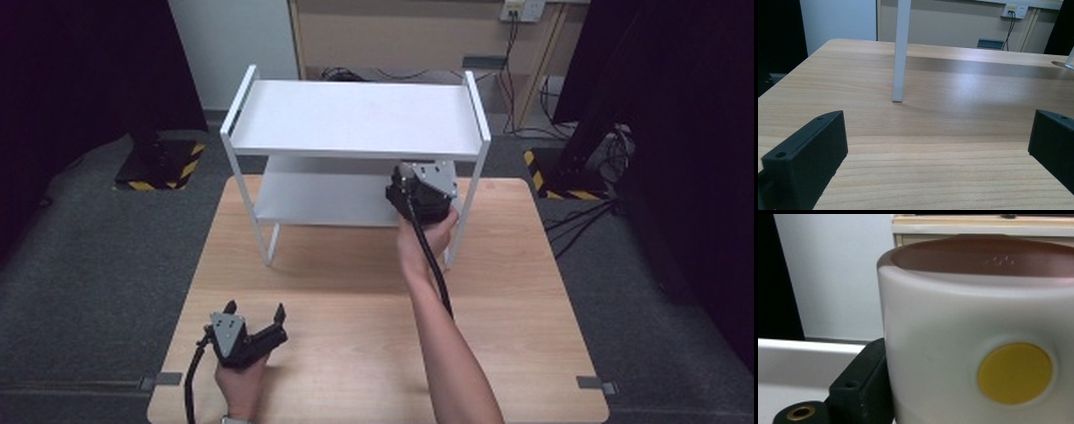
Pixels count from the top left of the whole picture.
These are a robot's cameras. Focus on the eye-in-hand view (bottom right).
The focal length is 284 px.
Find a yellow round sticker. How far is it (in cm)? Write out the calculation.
Location: (1014, 373)
Endpoints: (976, 373), (1052, 373)
Span in the image = 1052 - 976 = 76 px
True span ≈ 1.6 cm
Distance = focal length × true span / span in the image = 284 × 1.6 / 76 = 6.0 cm
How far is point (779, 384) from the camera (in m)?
0.237
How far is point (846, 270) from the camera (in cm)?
146.9
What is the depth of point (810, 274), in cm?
150.9
